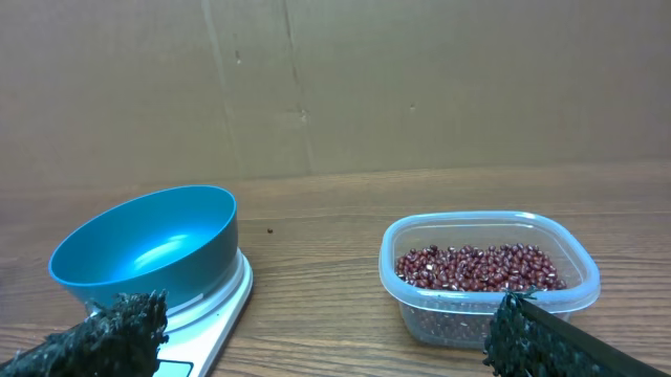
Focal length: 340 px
farther from camera: the point at column 359, row 52 or the point at column 521, row 241?
A) the point at column 521, row 241
B) the point at column 359, row 52
B) the point at column 359, row 52
Which is nearer to the camera, would you say: the point at column 434, row 360 or the point at column 431, row 71?
A) the point at column 431, row 71
B) the point at column 434, row 360
B) the point at column 434, row 360
depth of the point at column 402, row 106
A) 22.5 in
B) 39.1 in
A) 22.5 in
What's the distance from my viewpoint to the point at column 128, row 142?
A) 114.5 in
B) 70.7 in
C) 43.6 in
D) 26.9 in
D) 26.9 in
Find out if the point at column 405, row 132 is farther than 10 in from the camera
A) Yes
B) No
A) Yes
how far apart the point at column 521, row 241 and the point at column 402, row 106
A) 12.6 in
B) 8.5 in
A) 12.6 in
